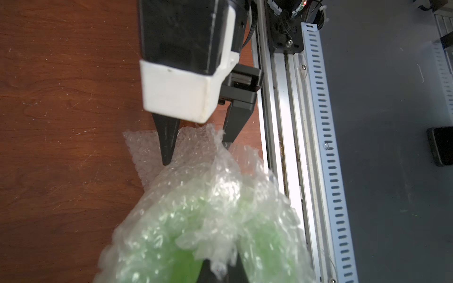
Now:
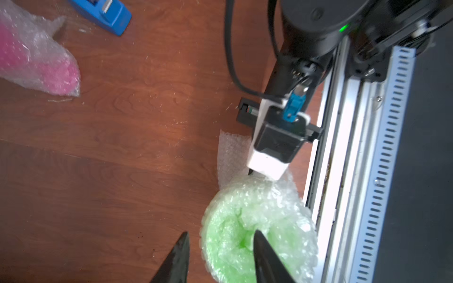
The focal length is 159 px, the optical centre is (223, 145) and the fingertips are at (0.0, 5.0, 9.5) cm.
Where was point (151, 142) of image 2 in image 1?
[36, 171]
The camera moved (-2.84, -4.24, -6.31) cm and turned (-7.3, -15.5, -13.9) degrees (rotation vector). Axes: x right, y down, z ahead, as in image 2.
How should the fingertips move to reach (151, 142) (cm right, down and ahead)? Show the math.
Same point in image 1: (36, 171)
Lens distortion: small
Corrected for the turn = (36, 171) rotated by (7.3, 15.5, 13.9) degrees = (116, 116)
Shift in x = 116 - 151 = -35 px
Pixels from centre = 116 - 223 = -107 px
Depth = (focal length × move right - pixels from centre × move ahead) / shift = (159 × (-2.84) - (-107) × (-6.31)) / (-35) = (-451.56 - 675.17) / (-35) = -1126.73 / (-35) = 32.2 cm
Right of the camera ≈ -14.5 cm
Down from the camera ≈ -0.5 cm
From the fingertips = (right, down, depth) - fingertips = (-14.5, -0.5, 32.2) - (0.0, 5.0, 9.5) = (-14.5, -5.5, 22.7) cm
Would closing now pinch that exact spot? no
